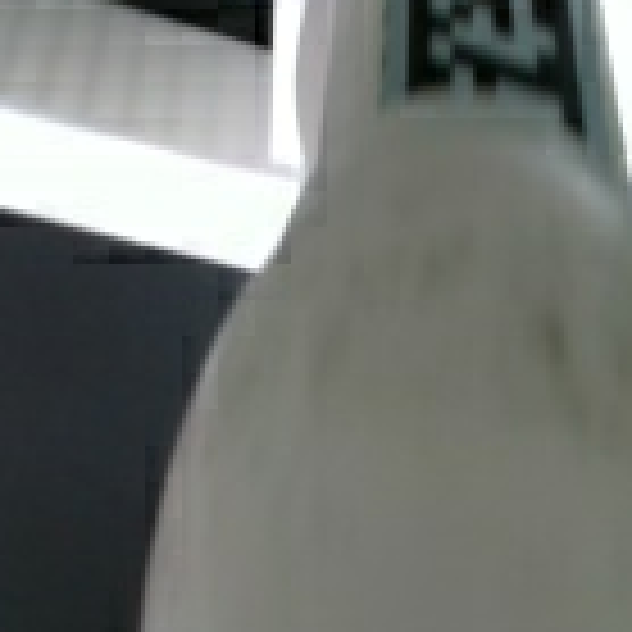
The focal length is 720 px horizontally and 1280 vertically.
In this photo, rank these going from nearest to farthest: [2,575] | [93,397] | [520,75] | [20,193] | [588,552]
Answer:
1. [588,552]
2. [520,75]
3. [20,193]
4. [93,397]
5. [2,575]

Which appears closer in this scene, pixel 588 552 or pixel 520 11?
pixel 588 552

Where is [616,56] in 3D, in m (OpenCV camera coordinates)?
(0.070, -0.034, 0.164)

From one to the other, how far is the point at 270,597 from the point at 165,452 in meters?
0.249

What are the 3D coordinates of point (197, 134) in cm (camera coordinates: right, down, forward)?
(-3.0, -2.6, 18.6)

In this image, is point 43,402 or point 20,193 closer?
point 20,193

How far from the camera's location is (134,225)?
19.4cm

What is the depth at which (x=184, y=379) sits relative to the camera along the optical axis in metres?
0.270

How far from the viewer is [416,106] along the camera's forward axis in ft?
0.207

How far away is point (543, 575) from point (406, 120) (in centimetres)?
2.7

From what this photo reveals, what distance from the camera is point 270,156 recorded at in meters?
0.187

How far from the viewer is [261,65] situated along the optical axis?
19.9 centimetres

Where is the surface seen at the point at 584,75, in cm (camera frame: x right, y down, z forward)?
(2.7, -1.4, 7.1)

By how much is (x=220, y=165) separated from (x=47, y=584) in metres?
0.206

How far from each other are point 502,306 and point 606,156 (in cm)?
2.3

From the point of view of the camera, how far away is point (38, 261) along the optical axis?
9.70 inches

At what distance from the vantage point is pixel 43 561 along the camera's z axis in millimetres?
331

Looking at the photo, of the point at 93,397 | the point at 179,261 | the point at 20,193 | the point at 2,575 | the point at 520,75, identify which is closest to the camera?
the point at 520,75

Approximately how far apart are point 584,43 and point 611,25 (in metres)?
0.099

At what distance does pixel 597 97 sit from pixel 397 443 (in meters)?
0.036

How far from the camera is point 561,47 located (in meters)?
0.072

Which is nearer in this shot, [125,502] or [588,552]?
[588,552]

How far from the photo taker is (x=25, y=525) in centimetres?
31.7
